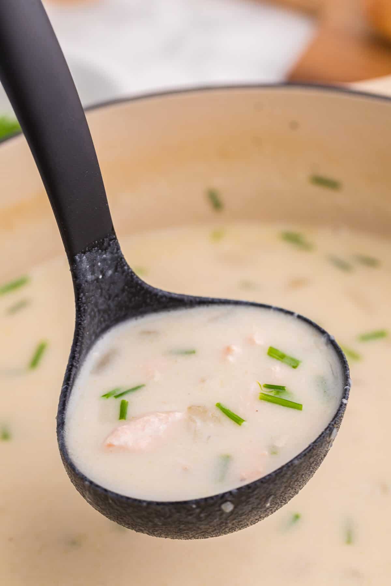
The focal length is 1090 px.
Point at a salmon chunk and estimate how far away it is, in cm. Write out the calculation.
Pixel: (142, 430)
Edge pixels: (105, 446), (184, 413)
Span in the image = sqrt((184 - 105)**2 + (446 - 413)**2) = 86 px
Real span ~ 2.6 cm
Depth = focal length * real span / span in the image = 1090 * 2.6 / 86 = 33.0 cm
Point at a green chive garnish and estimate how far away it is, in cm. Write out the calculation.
Pixel: (280, 401)
Edge pixels: (259, 395), (302, 408)
Span in the image = sqrt((302 - 259)**2 + (408 - 395)**2) = 45 px
Real span ~ 1.4 cm
Depth = focal length * real span / span in the image = 1090 * 1.4 / 45 = 33.9 cm
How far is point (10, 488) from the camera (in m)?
0.382
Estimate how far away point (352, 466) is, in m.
0.383
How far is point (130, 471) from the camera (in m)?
0.327
